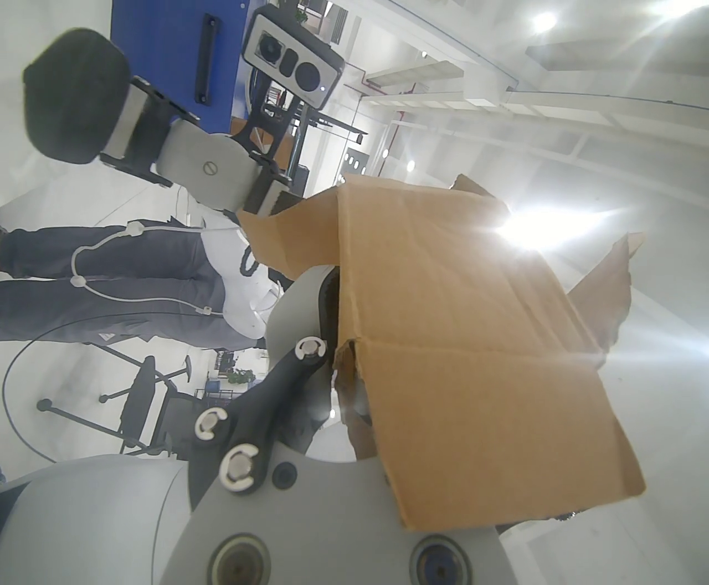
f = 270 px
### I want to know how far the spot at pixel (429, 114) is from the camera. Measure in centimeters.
About 647.4 cm from the camera.

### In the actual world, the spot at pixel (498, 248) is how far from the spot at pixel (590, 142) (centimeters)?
It comes to 600.3 cm.

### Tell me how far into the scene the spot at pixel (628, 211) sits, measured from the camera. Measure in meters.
I'd estimate 3.596 m.

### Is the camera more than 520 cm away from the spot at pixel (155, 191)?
No.

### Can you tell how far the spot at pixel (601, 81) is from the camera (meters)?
Its depth is about 3.344 m.

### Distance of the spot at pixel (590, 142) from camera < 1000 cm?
Yes.

